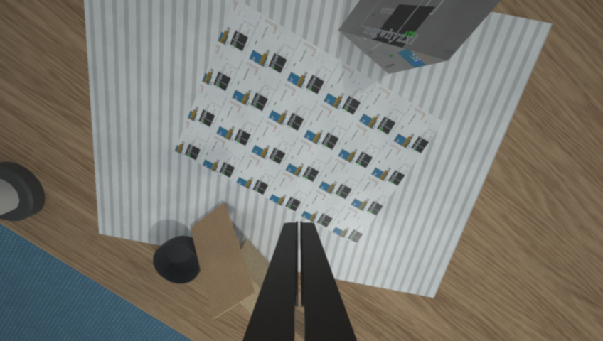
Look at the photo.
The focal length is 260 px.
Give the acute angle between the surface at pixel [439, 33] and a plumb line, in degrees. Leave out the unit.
29
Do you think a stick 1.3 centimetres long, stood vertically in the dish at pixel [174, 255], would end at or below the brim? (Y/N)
Y
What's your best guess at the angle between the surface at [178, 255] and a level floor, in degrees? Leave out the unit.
0
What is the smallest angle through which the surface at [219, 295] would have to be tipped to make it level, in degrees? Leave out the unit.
42
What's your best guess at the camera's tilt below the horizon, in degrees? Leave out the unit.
72
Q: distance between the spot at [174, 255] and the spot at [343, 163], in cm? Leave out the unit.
30.3
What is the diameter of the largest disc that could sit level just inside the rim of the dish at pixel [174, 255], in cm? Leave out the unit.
6.9
